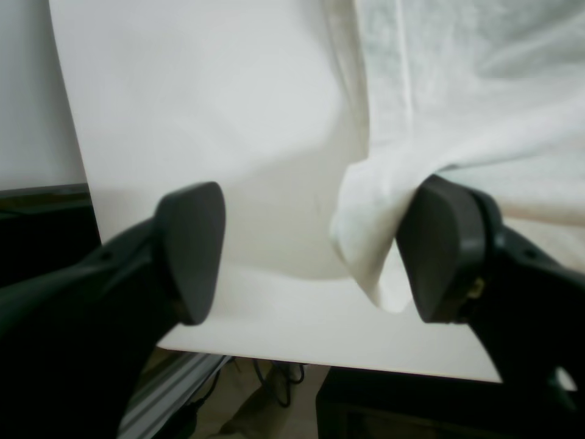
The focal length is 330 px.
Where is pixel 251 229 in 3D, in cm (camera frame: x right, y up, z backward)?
(-2.8, -0.7, -23.2)

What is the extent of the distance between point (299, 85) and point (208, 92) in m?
0.07

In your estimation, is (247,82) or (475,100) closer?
(475,100)

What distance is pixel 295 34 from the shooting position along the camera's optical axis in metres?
0.19

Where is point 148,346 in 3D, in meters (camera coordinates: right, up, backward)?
(-0.034, -0.030, -0.082)

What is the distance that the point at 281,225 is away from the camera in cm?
22.0

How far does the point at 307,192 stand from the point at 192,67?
0.12 metres

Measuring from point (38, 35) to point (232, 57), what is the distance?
1.042 feet

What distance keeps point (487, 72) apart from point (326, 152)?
0.09m

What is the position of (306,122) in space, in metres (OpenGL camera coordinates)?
(0.009, 0.058, -0.200)

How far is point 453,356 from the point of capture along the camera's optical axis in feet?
0.60

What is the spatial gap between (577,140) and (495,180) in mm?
32

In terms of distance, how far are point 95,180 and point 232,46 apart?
0.539ft

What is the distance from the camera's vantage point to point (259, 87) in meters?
0.21

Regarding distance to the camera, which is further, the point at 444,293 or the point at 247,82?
the point at 247,82

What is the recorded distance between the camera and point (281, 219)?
0.22 m

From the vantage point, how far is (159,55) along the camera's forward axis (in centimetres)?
24.1

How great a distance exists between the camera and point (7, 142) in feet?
1.30

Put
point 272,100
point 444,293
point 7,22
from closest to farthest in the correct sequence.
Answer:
point 444,293 → point 272,100 → point 7,22

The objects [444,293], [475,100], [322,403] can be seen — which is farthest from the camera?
[322,403]

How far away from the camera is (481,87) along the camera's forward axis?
5.24 inches

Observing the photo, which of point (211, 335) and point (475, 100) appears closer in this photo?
point (475, 100)

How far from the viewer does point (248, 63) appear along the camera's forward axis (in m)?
0.21
